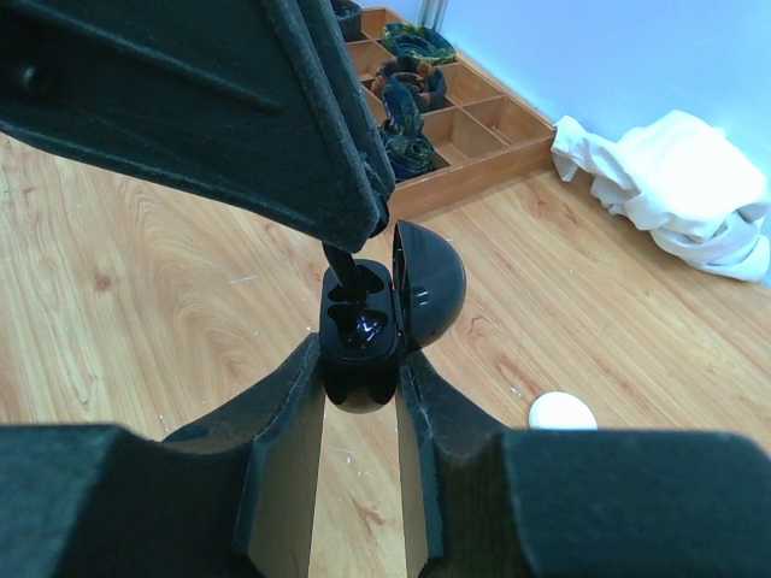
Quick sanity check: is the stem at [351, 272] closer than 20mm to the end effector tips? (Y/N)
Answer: N
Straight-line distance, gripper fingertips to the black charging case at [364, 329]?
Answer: Approximately 30mm
